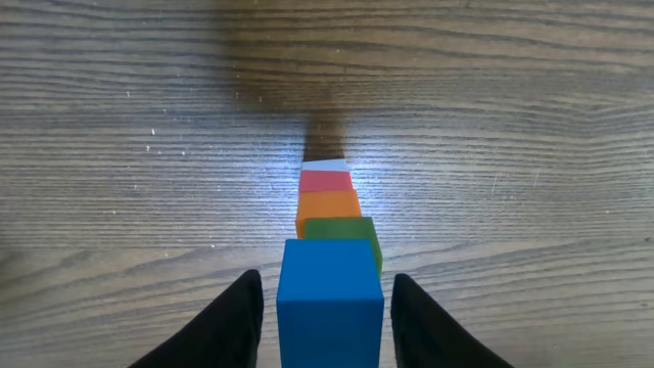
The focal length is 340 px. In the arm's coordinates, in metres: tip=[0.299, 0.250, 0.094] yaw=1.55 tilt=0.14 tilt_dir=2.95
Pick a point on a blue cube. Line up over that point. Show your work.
Blue cube: at (330, 296)
Where the gripper would land: (326, 290)
Offset right in the image ≈ 0.001 m
Offset up in the image ≈ 0.011 m
Image right, in the arm's axes = (cos(yaw), sin(yaw)) = (cos(1.55), sin(1.55)) = (0.021, 1.000)
Image up, in the arm's axes = (-sin(yaw), cos(yaw)) = (-1.000, 0.021)
Move = offset right × image right + offset up × image up = 0.001 × (0.021, 1.000) + 0.011 × (-1.000, 0.021) = (-0.011, 0.001) m
Goal = tip + move = (0.299, 0.250) + (-0.011, 0.001) = (0.288, 0.251) m
Length of the move = √((-0.011)² + 0.001²) = 0.011 m
Already lined up (within 0.02 m)? 0.011 < 0.02, so yes
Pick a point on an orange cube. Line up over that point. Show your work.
Orange cube: at (337, 202)
Where the gripper would land: (326, 290)
Offset right in the image ≈ 0.006 m
Offset up in the image ≈ 0.006 m
Image right, in the arm's axes = (cos(yaw), sin(yaw)) = (cos(1.55), sin(1.55)) = (0.021, 1.000)
Image up, in the arm's axes = (-sin(yaw), cos(yaw)) = (-1.000, 0.021)
Move = offset right × image right + offset up × image up = 0.006 × (0.021, 1.000) + 0.006 × (-1.000, 0.021) = (-0.006, 0.006) m
Goal = tip + move = (0.299, 0.250) + (-0.006, 0.006) = (0.293, 0.256) m
Length of the move = √((-0.006)² + 0.006²) = 0.008 m
Already lined up (within 0.02 m)? 0.008 < 0.02, so yes
